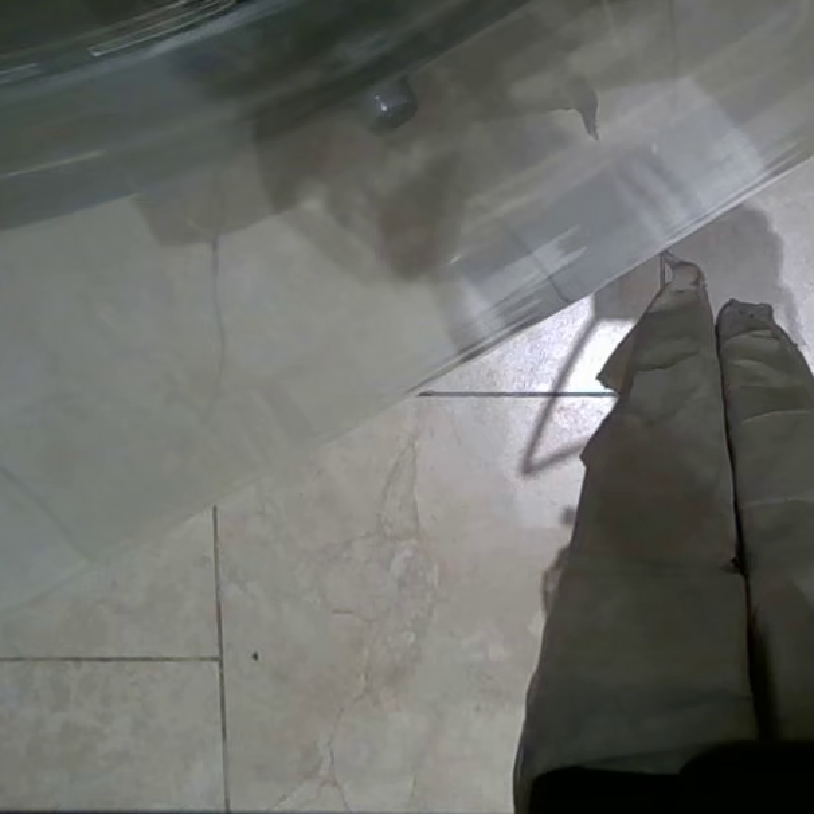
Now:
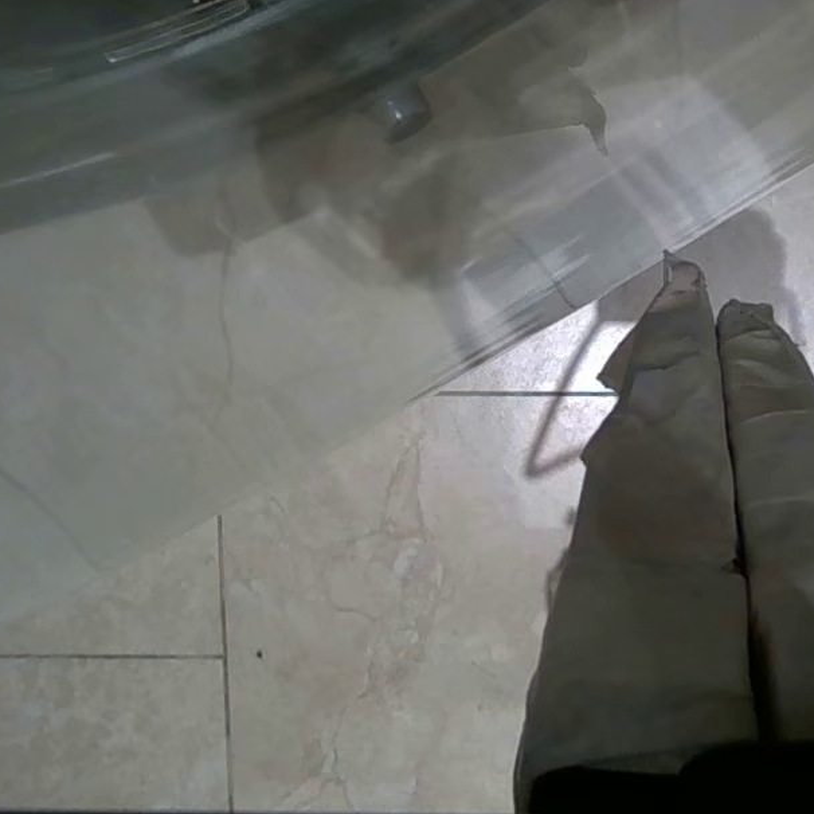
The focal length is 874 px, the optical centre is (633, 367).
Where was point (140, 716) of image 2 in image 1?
[136, 719]
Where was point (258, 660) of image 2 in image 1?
[254, 662]
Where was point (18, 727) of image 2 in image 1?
[13, 730]
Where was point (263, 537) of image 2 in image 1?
[259, 539]
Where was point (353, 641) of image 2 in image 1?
[350, 642]
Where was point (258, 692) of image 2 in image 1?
[254, 694]
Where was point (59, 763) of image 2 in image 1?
[55, 766]
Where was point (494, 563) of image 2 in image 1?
[491, 564]
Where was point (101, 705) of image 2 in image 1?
[96, 708]
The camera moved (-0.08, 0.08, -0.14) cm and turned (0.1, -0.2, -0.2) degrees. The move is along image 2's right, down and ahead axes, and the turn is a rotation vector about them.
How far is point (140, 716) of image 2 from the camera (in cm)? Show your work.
In image 1: (136, 719)
Lens distortion: small
Without the rotation = (136, 719) rotated by (-0.1, 0.2, 0.2) degrees = (138, 718)
Shift in x = 138 − 140 = -2 px, too small to triangulate
Depth by eye ≈ 67.1 cm
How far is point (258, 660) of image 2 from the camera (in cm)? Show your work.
In image 1: (254, 662)
Lens distortion: small
Without the rotation = (254, 662) rotated by (-0.1, 0.2, 0.2) degrees = (256, 662)
Shift in x = 256 − 258 = -2 px, too small to triangulate
Depth by eye ≈ 66.9 cm
